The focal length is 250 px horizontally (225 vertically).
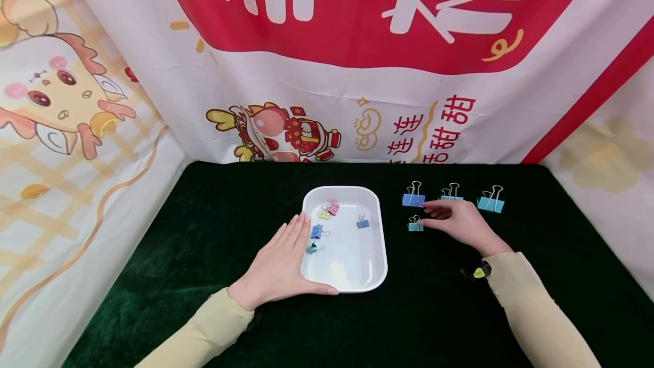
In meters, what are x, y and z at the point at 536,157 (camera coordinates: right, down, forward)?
(0.573, -0.081, 0.688)

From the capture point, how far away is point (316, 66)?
0.48 metres

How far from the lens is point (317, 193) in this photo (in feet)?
1.86

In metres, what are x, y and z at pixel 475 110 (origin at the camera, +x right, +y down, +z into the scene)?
(0.316, -0.177, 0.540)

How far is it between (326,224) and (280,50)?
40.7 cm

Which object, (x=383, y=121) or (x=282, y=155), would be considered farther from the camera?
(x=282, y=155)

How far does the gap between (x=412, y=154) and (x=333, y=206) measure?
0.28 m

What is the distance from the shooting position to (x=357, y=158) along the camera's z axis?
0.70 metres

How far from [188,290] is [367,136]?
535 mm

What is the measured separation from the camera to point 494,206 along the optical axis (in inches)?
22.82

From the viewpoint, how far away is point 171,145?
0.64 meters

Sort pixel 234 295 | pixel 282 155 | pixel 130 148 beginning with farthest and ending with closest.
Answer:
pixel 282 155 → pixel 130 148 → pixel 234 295

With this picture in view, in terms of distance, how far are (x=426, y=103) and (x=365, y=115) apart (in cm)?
13.6

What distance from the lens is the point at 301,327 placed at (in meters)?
0.42

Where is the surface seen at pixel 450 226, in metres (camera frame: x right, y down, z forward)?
(0.225, 0.089, 0.465)

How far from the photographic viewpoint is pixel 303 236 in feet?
1.51

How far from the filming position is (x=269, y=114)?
0.59 metres

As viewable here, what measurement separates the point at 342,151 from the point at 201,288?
47.2 cm

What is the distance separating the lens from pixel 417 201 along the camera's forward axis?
58.6 centimetres

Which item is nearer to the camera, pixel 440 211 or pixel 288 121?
pixel 440 211

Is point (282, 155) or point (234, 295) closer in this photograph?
point (234, 295)

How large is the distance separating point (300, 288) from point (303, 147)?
0.43 metres

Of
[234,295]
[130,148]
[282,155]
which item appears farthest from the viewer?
[282,155]
